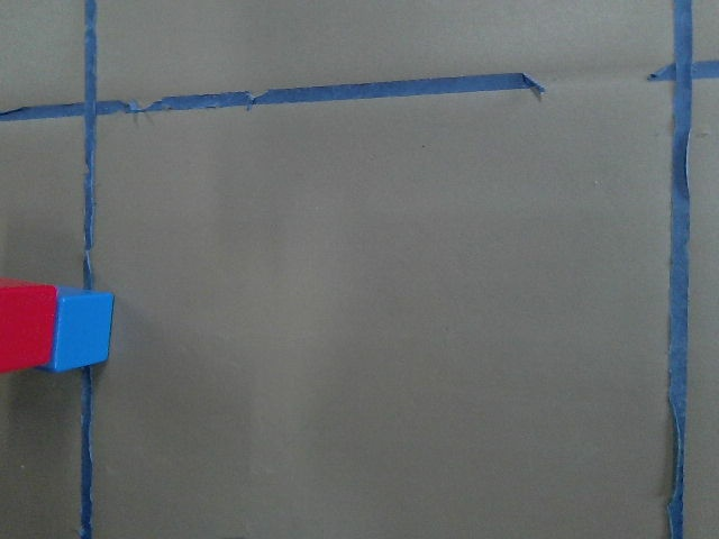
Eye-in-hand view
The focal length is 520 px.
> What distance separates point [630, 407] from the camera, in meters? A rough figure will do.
Roughly 0.31 meters from the viewpoint.
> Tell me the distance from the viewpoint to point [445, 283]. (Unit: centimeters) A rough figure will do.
Depth: 33 centimeters.
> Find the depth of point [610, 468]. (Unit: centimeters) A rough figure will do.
31 centimeters.
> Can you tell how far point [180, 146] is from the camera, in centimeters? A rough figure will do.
37 centimeters, roughly.
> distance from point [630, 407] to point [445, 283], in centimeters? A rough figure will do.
About 13 centimeters, straight-line.
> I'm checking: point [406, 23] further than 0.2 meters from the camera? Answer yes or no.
Yes.
